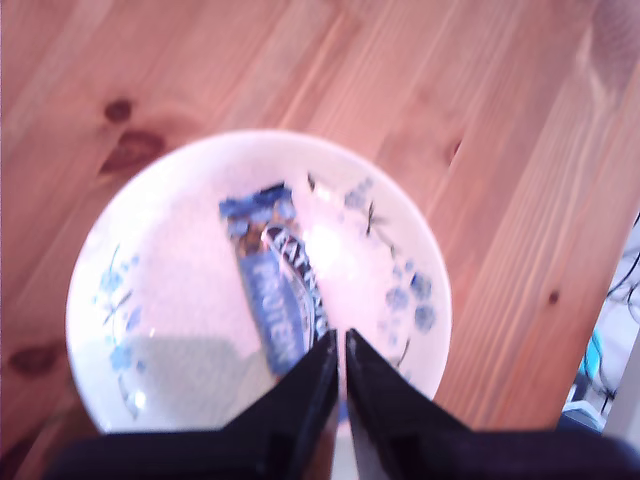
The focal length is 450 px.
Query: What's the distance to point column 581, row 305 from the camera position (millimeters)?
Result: about 295 mm
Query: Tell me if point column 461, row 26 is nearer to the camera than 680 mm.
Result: yep
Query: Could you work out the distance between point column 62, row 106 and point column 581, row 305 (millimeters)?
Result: about 343 mm
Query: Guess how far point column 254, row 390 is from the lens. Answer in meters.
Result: about 0.252 m
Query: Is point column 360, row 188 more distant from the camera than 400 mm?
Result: nope
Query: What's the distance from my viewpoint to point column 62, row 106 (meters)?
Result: about 0.265 m
